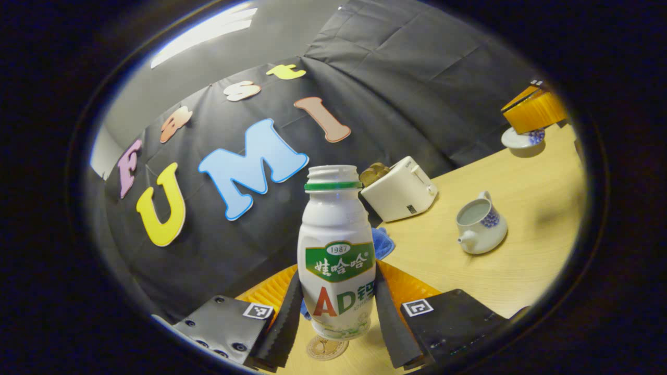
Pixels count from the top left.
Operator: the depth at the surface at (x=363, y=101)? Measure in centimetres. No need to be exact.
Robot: 86 centimetres
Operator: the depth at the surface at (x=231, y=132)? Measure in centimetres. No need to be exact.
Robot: 59 centimetres
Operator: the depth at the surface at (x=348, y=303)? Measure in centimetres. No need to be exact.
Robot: 9 centimetres
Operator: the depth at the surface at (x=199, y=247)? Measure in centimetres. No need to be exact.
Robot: 43 centimetres
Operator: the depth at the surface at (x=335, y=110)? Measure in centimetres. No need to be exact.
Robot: 80 centimetres
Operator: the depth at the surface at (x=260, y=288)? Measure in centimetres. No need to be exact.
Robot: 8 centimetres
